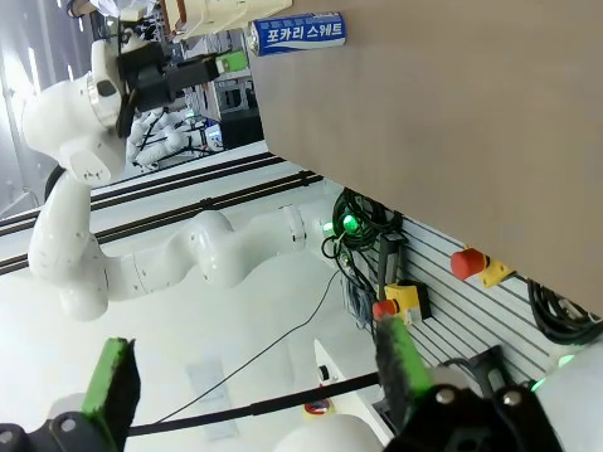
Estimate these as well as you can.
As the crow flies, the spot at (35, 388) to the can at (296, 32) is 212.3 cm.
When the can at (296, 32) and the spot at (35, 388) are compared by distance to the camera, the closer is the can at (296, 32).
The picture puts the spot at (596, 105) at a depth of 27.3 cm.
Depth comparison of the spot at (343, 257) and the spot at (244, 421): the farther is the spot at (244, 421).
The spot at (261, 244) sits 103.7 cm from the camera.
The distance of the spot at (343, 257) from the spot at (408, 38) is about 68.4 cm.
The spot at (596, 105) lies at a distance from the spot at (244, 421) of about 247.5 cm.
